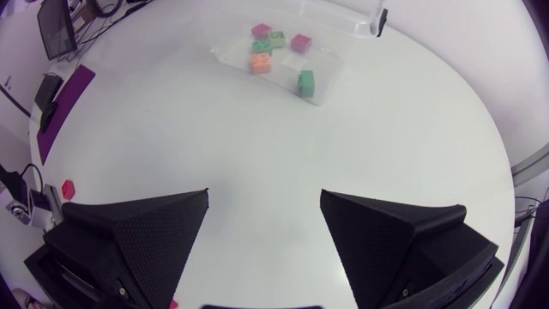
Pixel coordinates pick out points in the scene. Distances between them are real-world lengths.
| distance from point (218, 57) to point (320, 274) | 40.5 centimetres |
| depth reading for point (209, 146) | 28.6 centimetres |
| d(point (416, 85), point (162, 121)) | 52.6 centimetres |
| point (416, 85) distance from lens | 32.6 centimetres |
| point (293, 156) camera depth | 27.5 centimetres |
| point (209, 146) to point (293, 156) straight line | 12.6 centimetres |
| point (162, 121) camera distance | 31.0 centimetres |
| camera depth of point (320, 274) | 20.7 centimetres |
